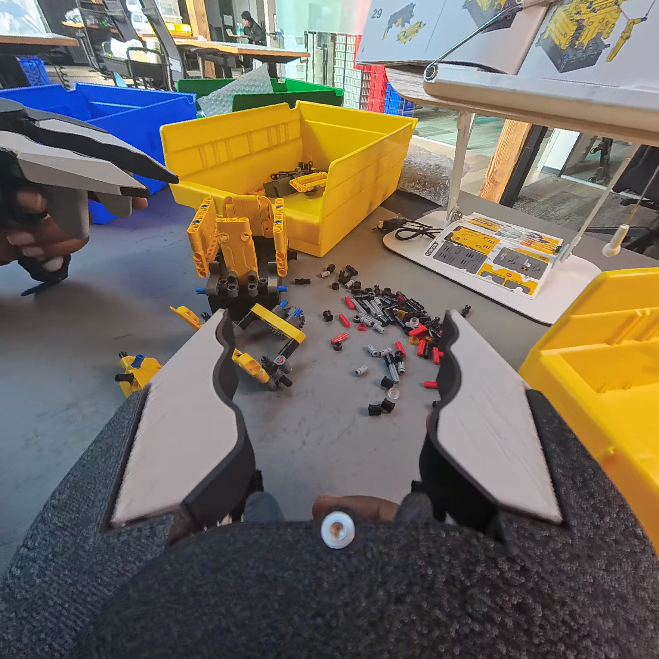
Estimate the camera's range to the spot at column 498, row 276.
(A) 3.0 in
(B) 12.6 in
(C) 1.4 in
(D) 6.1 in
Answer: (B)
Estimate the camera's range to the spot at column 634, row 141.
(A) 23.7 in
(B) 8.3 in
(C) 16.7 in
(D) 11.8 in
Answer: (B)
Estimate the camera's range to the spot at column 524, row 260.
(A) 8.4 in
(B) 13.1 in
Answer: (B)
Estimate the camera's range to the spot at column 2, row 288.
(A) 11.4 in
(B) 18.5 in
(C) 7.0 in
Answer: (A)
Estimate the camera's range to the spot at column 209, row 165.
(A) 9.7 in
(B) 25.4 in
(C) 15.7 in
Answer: (C)
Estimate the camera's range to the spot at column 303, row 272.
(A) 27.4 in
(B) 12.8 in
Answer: (B)
